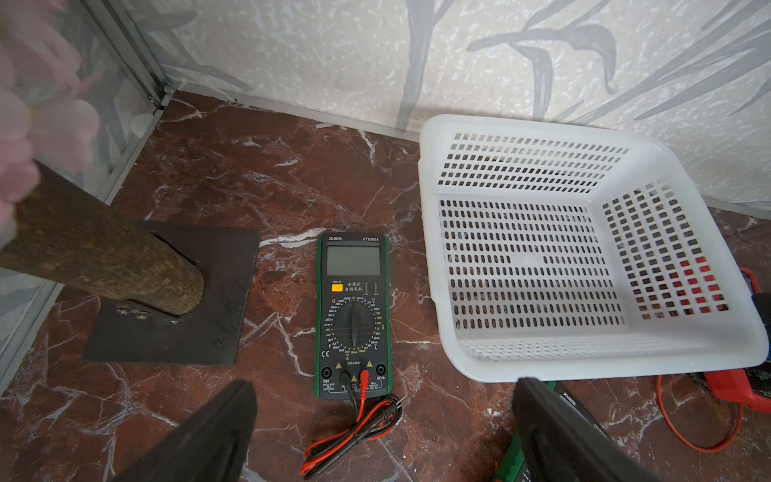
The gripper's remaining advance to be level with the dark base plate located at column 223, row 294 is 7.2 in.
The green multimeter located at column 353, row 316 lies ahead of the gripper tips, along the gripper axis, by 6.4 in.
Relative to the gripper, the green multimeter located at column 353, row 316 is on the left.
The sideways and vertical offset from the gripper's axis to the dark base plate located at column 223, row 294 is 7.1 in to the left and 4.0 in down.
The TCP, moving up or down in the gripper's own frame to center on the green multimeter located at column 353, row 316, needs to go 4.4 in down.
